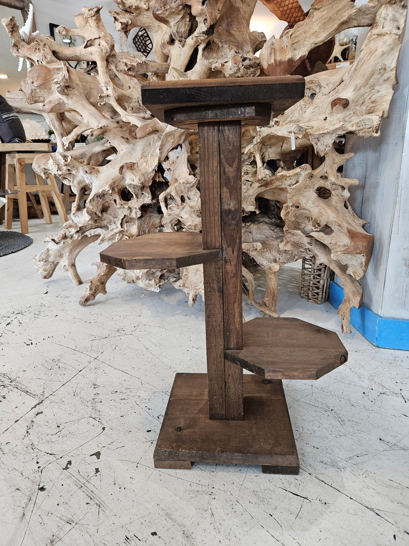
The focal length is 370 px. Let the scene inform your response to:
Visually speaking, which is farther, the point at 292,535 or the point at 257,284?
the point at 257,284

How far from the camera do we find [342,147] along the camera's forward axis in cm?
198

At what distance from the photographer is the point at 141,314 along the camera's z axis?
197cm

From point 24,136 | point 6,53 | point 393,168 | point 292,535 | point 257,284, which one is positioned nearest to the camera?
point 292,535

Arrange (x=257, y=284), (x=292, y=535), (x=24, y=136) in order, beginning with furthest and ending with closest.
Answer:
(x=24, y=136) > (x=257, y=284) > (x=292, y=535)

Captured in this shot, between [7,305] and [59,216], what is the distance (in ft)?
11.8

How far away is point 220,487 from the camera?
0.94 metres

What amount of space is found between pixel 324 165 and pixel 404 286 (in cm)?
63

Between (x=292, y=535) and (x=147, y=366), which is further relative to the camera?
(x=147, y=366)

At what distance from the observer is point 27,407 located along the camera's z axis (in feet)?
4.14

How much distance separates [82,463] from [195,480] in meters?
0.32

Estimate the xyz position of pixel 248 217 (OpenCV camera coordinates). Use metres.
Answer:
(0.25, -0.31, 2.07)

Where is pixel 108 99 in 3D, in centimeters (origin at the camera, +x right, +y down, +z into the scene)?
(-48, -87, 186)

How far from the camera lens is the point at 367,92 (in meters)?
1.45

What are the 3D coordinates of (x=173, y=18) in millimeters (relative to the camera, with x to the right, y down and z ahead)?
(-130, -1069, 1555)

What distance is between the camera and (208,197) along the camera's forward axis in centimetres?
93

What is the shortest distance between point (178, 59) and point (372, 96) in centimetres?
91

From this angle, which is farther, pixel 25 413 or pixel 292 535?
pixel 25 413

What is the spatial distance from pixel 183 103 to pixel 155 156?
104cm

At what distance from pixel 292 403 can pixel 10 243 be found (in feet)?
10.7

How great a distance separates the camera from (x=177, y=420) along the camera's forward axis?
109 centimetres

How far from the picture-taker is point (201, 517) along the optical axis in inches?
33.8

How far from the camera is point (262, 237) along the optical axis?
6.42ft
